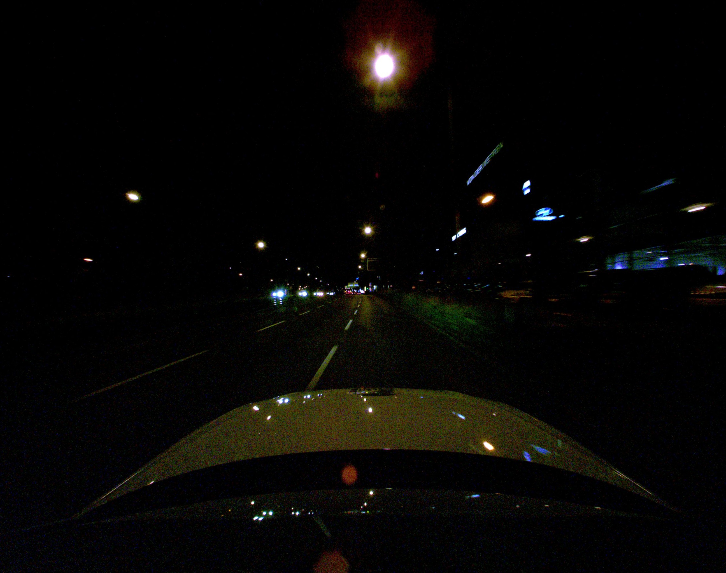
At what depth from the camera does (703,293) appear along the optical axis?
23.3ft

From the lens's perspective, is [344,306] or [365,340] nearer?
[365,340]

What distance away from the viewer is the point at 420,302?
17.9m

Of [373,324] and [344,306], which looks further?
[344,306]

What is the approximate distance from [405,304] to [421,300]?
2.04m

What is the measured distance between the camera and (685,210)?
14.5 m

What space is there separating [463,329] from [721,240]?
32120mm

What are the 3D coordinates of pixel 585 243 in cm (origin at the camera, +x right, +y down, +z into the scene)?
(1857, -347, 2321)

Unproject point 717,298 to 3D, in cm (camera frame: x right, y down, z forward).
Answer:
(881, 33, 685)

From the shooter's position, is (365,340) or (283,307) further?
(283,307)

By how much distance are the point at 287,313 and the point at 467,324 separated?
38.7ft

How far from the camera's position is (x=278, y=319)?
43.5ft

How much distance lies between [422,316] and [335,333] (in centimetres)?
543

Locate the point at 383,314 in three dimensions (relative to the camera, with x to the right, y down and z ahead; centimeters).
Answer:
(85, 166, 1525)

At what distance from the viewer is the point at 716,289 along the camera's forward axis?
6897 mm

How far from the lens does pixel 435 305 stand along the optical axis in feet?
41.5

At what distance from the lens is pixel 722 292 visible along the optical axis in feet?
22.2

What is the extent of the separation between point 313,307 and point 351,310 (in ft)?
13.6

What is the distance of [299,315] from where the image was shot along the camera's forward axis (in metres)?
15.3

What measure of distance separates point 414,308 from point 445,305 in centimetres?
625

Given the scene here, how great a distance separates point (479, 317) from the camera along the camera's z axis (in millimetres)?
7973
